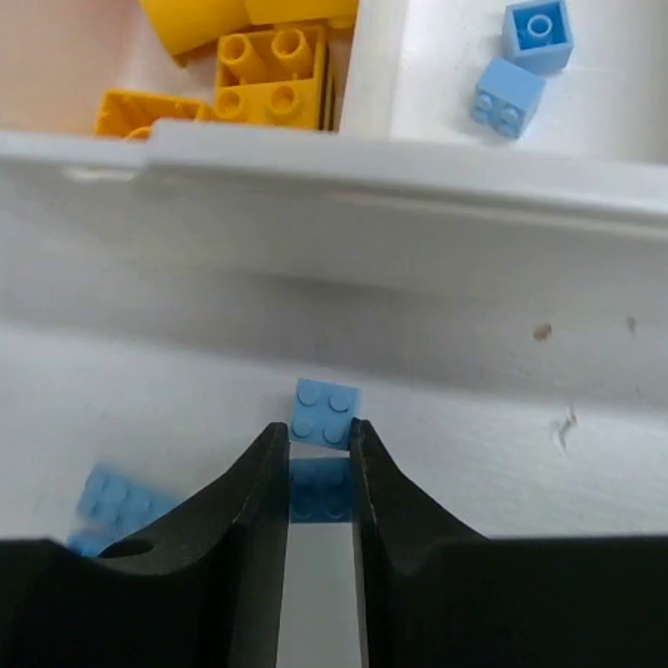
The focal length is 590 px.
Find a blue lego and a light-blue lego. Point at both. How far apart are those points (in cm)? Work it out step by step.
Blue lego: pixel (325, 406), depth ≈ 15.3 cm
Light-blue lego: pixel (538, 37), depth ≈ 15.9 cm
Difference across the image ≈ 11.6 cm
Depth difference = 15.9 − 15.3 = 0.6 cm
Total distance = √(difference across the image² + depth difference²) = √(11.6² + 0.6²) = 11.6 cm
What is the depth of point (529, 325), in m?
0.167
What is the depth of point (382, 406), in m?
0.169
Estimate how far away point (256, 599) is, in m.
0.081
